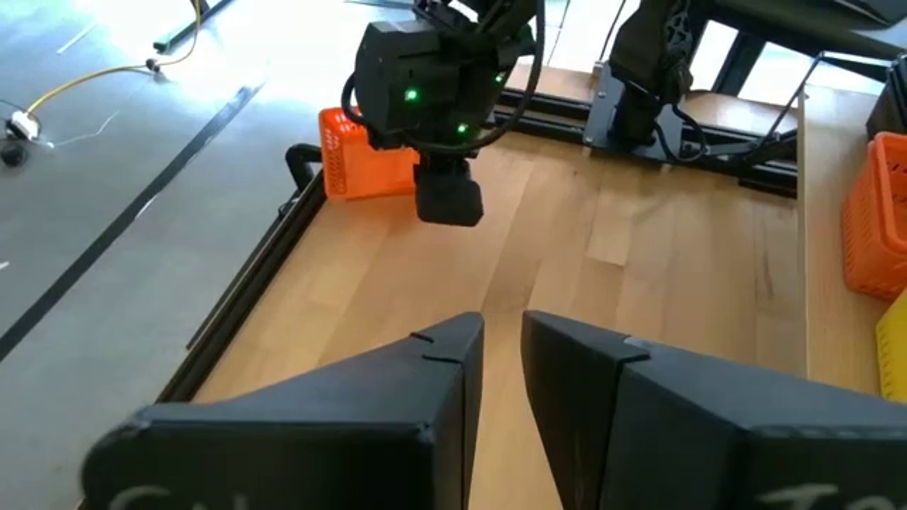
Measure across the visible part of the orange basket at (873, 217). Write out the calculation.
True span: about 11.6 cm
Edges: (874, 142), (874, 295)
Apparent span = 295 - 142 = 153 px
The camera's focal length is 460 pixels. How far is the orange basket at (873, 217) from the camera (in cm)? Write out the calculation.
Distance from the camera = focal length * true span / apparent span = 460 * 11.6 / 153 = 34.9 cm
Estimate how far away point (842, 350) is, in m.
0.32
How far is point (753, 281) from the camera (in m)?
0.53
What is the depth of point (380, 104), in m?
0.36
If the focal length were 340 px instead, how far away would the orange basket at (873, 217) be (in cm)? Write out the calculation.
Distance from the camera = focal length * true span / apparent span = 340 * 11.6 / 153 = 25.8 cm
